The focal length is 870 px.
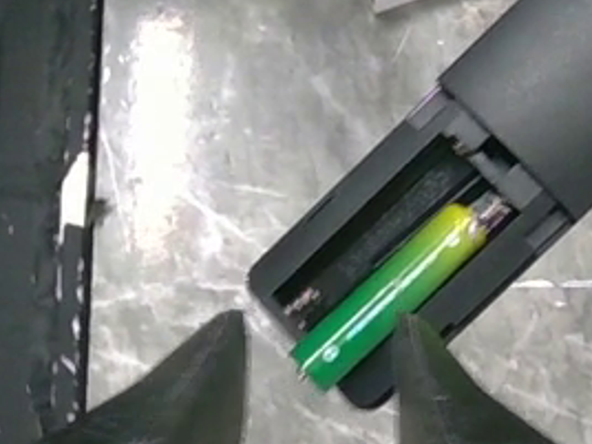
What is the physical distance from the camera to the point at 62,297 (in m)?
0.361

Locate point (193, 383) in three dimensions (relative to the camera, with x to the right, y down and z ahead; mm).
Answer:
(-13, 20, 109)

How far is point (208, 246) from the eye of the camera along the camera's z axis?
36.3 cm

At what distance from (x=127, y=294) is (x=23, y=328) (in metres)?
0.044

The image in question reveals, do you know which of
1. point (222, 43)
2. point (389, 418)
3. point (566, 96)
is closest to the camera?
point (566, 96)

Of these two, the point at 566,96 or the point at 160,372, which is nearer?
the point at 160,372

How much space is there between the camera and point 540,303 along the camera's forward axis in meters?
0.354

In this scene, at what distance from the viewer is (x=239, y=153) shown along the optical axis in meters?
0.368

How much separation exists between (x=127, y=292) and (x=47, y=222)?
44 mm

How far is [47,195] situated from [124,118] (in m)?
0.045

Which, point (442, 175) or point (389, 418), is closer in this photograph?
point (442, 175)

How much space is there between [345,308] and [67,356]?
0.224m

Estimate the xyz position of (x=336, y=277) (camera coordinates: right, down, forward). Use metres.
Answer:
(0.008, 0.011, 0.172)

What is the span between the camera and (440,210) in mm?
168

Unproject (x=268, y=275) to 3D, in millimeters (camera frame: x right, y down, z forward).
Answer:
(-5, 10, 171)

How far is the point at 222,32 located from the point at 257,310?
119 millimetres

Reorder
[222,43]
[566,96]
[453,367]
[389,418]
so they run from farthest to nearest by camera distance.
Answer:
1. [222,43]
2. [389,418]
3. [566,96]
4. [453,367]

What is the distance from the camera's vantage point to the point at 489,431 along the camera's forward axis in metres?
0.091

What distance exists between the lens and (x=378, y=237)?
172 millimetres

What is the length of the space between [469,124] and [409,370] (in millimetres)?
61

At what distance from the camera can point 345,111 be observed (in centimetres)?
36.8

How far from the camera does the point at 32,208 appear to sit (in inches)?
14.43
